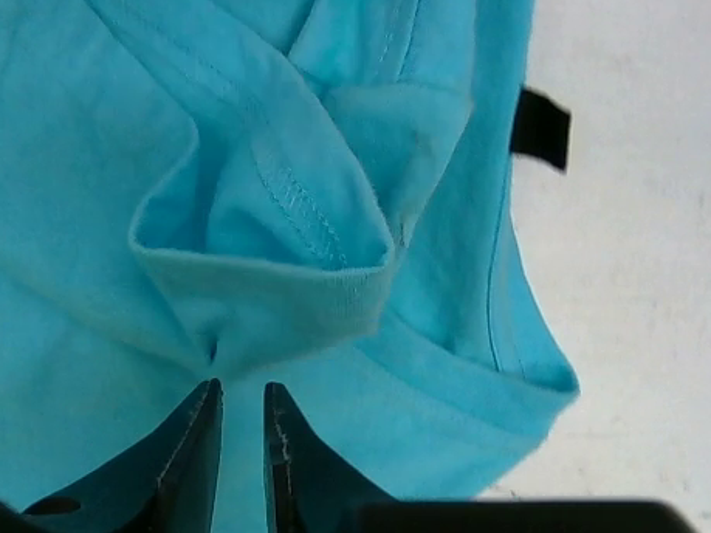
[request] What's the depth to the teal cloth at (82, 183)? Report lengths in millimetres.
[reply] 170
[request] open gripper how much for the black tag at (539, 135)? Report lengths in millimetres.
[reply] 14
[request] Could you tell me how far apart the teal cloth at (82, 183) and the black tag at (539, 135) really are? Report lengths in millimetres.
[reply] 124
